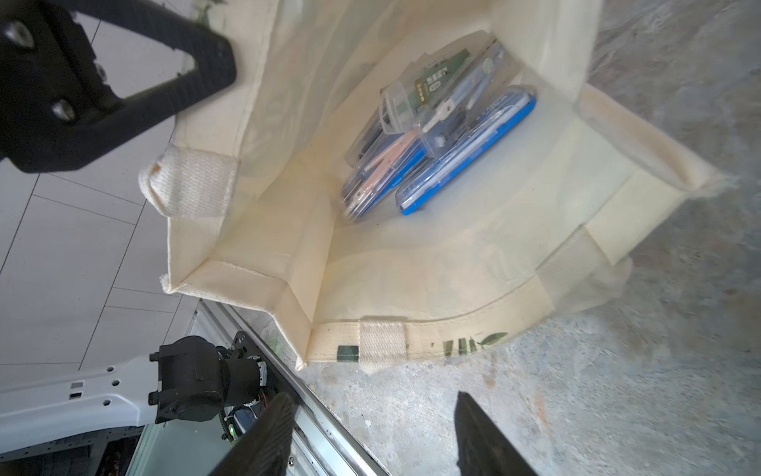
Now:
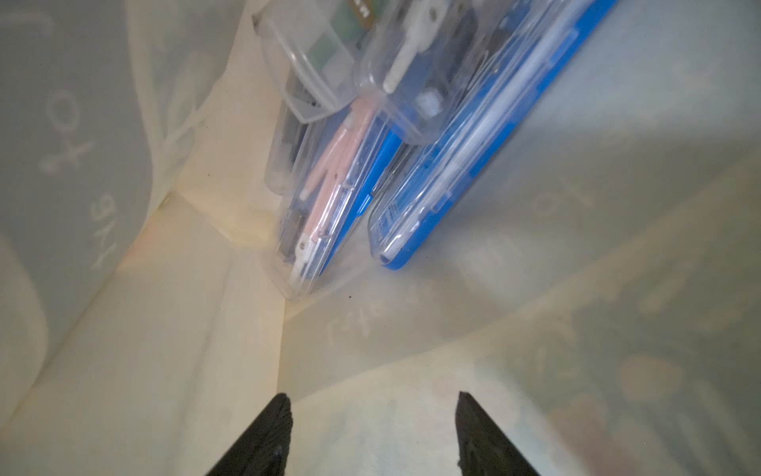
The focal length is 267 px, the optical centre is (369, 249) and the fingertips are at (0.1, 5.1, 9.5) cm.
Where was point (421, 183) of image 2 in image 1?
[428, 175]
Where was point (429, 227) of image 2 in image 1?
[427, 196]
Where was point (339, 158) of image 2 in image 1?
[392, 154]
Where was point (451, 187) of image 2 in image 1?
[441, 179]
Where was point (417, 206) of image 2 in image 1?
[424, 184]
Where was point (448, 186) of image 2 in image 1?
[439, 178]
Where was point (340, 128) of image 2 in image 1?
[395, 141]
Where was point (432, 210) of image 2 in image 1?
[430, 187]
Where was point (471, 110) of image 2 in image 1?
[456, 149]
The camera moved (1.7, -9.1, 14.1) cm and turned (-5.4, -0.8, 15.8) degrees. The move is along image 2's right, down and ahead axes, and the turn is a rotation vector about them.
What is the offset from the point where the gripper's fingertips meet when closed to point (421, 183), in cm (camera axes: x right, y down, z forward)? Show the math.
In image 1: (428, 175)
Lens distortion: small, but non-square pixels can throw off triangulation
Depth by eye ≈ 15.2 cm
Right of the camera ≈ 2.9 cm
Down from the camera ≈ -3.5 cm
From the fingertips = (right, down, depth) - fingertips = (2.9, -3.5, 15.2) - (0.1, 5.1, 9.5) = (2.8, -8.6, 5.7) cm
Would the fingertips close on that exact spot? no
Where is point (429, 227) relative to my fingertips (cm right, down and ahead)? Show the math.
In image 1: (427, 196)
Lens distortion: small, but non-square pixels can throw off triangulation
Depth by eye ≈ 16.2 cm
Right of the camera = (x - centre x) · depth / focal length = (429 - 369) · 16.2 / 267 = 3.6 cm
Down from the camera = (y - centre y) · depth / focal length = (227 - 249) · 16.2 / 267 = -1.3 cm
From the fingertips = (right, down, depth) - fingertips = (3.6, -1.3, 16.2) - (0.1, 5.1, 9.5) = (3.5, -6.4, 6.7) cm
Would the fingertips close on that exact spot? no
